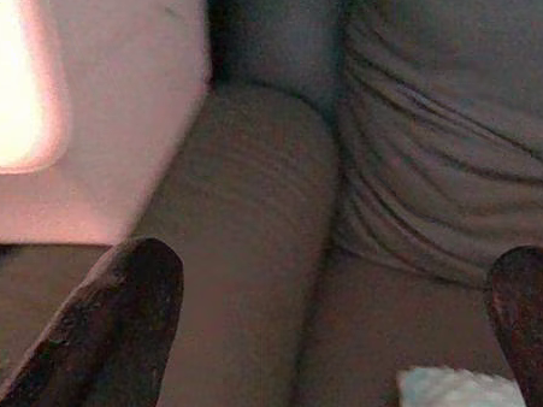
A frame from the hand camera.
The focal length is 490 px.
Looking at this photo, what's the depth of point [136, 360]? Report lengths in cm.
7.5 cm.

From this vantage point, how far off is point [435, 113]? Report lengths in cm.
53.2 cm.

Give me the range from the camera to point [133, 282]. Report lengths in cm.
8.1 cm.

